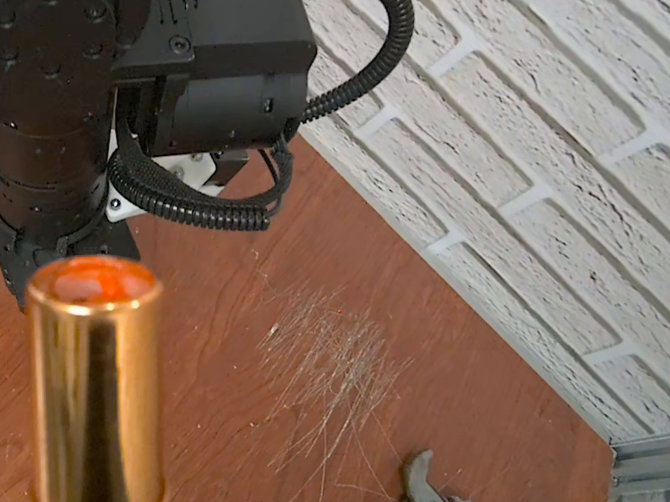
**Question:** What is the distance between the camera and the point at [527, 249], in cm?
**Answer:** 70.4 cm

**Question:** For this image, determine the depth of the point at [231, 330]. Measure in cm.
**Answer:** 51.0 cm

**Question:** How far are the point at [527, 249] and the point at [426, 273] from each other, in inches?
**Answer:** 3.8 in

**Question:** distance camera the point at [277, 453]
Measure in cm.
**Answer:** 49.6 cm

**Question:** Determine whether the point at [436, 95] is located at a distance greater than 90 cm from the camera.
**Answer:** no

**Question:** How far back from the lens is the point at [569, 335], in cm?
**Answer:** 74.8 cm

